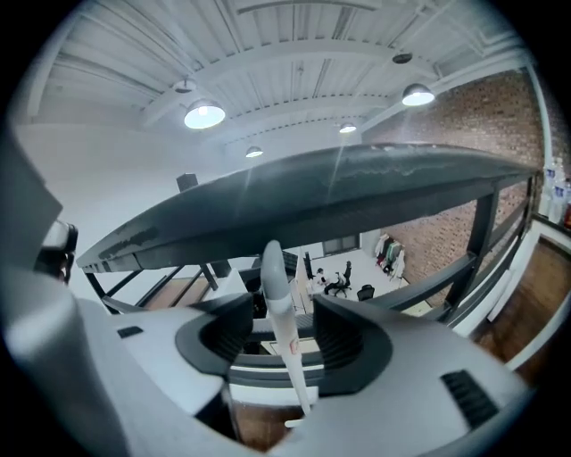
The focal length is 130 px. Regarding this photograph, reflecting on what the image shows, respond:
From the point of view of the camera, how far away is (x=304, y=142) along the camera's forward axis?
4.799m

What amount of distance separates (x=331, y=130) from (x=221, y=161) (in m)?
4.610

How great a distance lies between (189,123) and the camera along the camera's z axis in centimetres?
125.5

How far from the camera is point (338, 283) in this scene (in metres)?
4.271

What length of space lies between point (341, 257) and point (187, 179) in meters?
6.759

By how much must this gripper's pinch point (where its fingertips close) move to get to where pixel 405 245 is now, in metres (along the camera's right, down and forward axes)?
(4.181, 0.608, 3.559)

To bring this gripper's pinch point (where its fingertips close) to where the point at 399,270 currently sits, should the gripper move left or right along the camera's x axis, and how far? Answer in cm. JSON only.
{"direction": "right", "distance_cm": 419.6}

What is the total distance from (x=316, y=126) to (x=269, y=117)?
2.462 m

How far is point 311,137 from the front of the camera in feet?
15.489

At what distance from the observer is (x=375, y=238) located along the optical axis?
540.7cm

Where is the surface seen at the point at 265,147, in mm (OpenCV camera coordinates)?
(-740, -3101, 4862)

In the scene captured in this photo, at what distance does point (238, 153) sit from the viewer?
4.904 metres

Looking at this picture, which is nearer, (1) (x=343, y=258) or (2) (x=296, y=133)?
(2) (x=296, y=133)

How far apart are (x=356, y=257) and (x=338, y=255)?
2.945 feet

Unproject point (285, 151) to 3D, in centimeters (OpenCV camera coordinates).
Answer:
(3.8, -295.6, 491.9)

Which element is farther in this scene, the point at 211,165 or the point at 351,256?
the point at 351,256

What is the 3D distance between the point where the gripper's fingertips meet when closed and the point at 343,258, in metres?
7.009

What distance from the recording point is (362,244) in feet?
21.246

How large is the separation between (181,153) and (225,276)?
339.3 centimetres

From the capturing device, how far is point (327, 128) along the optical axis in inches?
181.40

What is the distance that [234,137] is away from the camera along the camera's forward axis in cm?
441.1

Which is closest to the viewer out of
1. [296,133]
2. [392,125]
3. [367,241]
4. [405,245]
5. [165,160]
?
[165,160]

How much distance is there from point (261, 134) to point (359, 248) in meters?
7.176

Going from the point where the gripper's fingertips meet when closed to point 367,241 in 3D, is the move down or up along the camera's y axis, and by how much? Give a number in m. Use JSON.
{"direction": "down", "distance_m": 0.728}

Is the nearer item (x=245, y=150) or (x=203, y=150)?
(x=203, y=150)

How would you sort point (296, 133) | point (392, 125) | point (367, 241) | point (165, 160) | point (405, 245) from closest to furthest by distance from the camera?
point (165, 160)
point (392, 125)
point (405, 245)
point (296, 133)
point (367, 241)

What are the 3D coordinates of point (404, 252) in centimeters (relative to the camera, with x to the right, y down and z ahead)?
(421.8, 92.3, 372.4)
